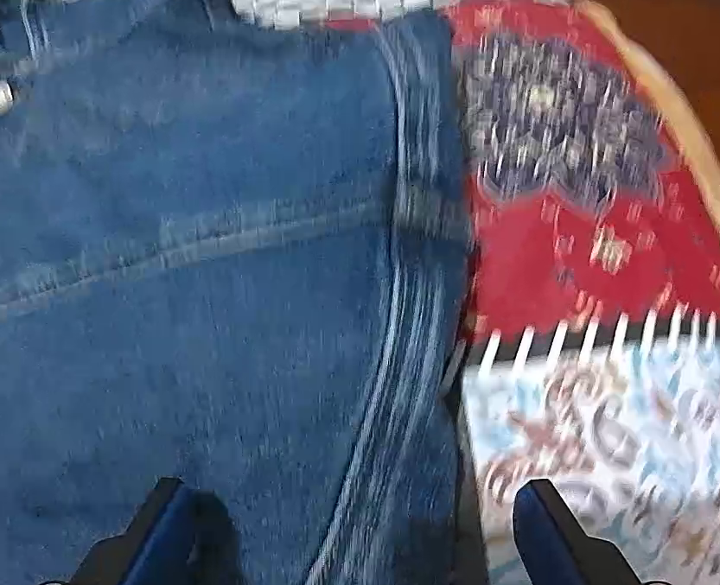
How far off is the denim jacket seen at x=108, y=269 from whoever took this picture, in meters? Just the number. 0.167
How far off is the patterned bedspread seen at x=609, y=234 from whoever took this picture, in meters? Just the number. 0.162
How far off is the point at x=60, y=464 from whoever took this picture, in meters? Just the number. 0.129
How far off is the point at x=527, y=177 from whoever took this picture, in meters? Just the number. 0.176
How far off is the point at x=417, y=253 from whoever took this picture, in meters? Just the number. 0.154
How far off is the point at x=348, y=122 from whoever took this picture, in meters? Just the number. 0.186
